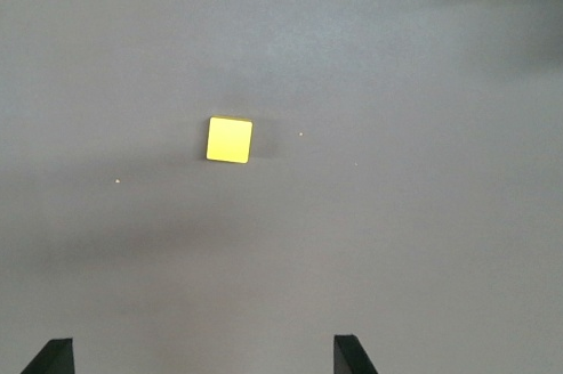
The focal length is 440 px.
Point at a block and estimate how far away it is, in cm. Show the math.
Pixel: (231, 141)
Opposite edges: (226, 162), (231, 118)
Span in pixels = sqrt((231 - 226)^2 + (162 - 118)^2) = 44 px
Physical span ≈ 5.2 cm
Distance = focal length * physical span / span in pixels = 440 * 5.2 / 44 = 52.0 cm
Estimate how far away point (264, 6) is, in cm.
53.2
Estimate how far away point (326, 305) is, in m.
0.620
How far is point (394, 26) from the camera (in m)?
0.534
